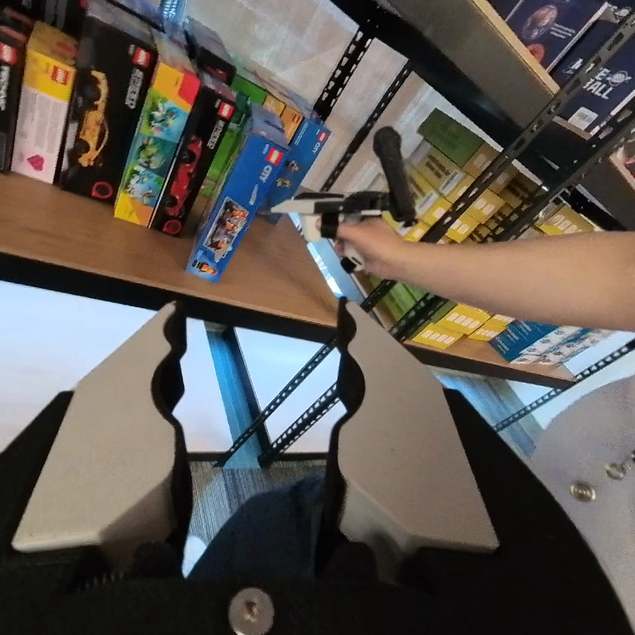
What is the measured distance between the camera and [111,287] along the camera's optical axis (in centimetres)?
58.5

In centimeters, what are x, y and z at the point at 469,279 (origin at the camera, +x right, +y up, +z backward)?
(16.0, 4.0, -46.0)

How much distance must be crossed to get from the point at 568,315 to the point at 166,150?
0.592 meters

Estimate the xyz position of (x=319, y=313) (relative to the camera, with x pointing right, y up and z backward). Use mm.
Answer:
(-6, 6, -870)

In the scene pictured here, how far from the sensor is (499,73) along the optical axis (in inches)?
23.30

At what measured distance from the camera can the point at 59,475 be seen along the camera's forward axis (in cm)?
6.5

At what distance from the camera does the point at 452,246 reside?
18.96 inches

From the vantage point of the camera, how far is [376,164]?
4.478 ft

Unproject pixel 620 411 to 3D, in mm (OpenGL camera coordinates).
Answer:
(188, -61, -277)

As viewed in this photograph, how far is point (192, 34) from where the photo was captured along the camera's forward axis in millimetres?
729

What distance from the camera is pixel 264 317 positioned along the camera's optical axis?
0.773m

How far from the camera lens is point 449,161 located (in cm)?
108.5

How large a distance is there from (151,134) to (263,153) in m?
0.186

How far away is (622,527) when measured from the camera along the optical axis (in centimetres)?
23.2
